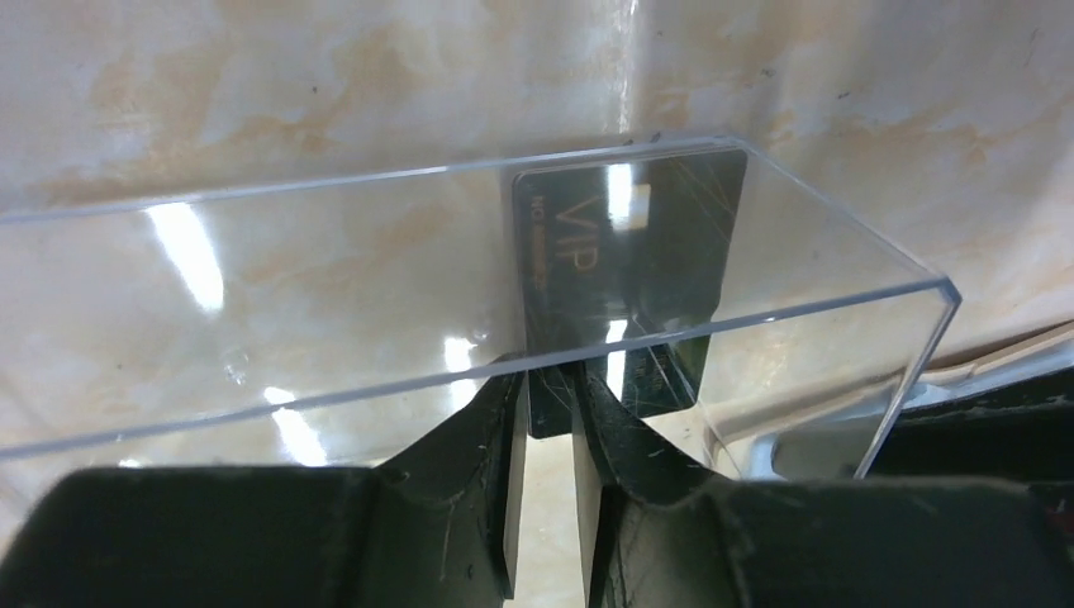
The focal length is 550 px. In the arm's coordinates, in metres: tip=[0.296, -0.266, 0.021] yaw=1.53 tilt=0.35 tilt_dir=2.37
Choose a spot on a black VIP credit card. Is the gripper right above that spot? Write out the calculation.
Black VIP credit card: at (625, 224)
Going straight down, the gripper lands at: (539, 356)
Gap right in the image ≈ 0.020 m
Gap up in the image ≈ 0.040 m
Image right, in the arm's axes = (cos(yaw), sin(yaw)) = (cos(1.53), sin(1.53)) = (0.041, 0.999)
Image up, in the arm's axes = (-sin(yaw), cos(yaw)) = (-0.999, 0.041)
Move = gap right · image right + gap up · image up = 0.020 · (0.041, 0.999) + 0.040 · (-0.999, 0.041) = (-0.039, 0.022) m
Goal = tip + move = (0.296, -0.266) + (-0.039, 0.022) = (0.257, -0.244) m
Distance to move = √((-0.039)² + 0.022²) = 0.045 m
Lined up (within 0.02 m)? 0.045 ≥ 0.02, so no
